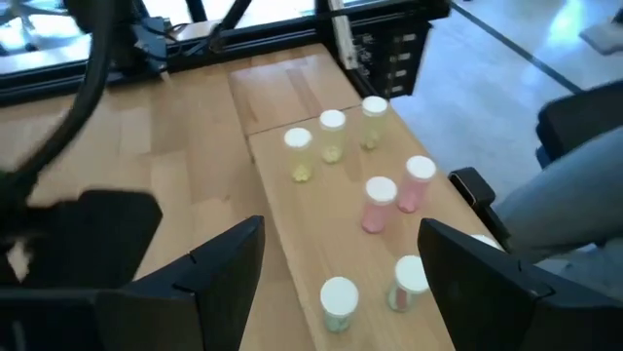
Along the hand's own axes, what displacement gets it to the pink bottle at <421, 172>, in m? 0.084 m to the right / 0.035 m down / 0.170 m forward
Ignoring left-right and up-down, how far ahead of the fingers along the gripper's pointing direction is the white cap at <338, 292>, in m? About 0.081 m
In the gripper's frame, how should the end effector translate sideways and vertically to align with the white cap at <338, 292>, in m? 0.006 m to the right / 0.092 m down
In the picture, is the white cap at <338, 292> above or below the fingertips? Below
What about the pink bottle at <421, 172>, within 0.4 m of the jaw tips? Yes
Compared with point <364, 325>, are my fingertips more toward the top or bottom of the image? Top
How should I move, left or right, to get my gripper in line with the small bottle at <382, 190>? Right
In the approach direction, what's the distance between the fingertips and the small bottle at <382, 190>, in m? About 0.153 m
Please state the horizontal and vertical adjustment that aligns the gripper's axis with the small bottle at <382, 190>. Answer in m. 0.047 m to the right / 0.046 m down
